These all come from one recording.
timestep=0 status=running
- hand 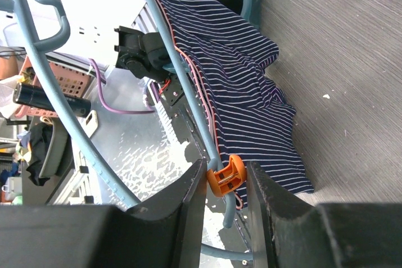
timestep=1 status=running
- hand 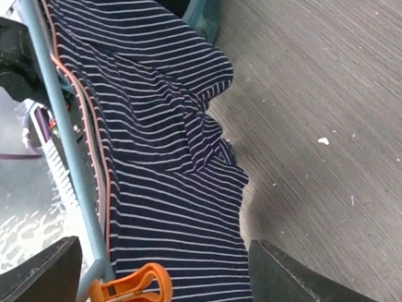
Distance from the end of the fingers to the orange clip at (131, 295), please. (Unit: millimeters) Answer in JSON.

{"result_mm": 26}

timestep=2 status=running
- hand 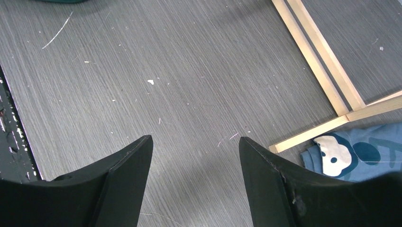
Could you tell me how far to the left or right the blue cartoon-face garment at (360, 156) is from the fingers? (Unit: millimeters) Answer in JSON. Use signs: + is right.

{"right_mm": 229}

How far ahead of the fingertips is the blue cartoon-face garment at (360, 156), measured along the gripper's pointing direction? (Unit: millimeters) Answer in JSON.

{"result_mm": 55}

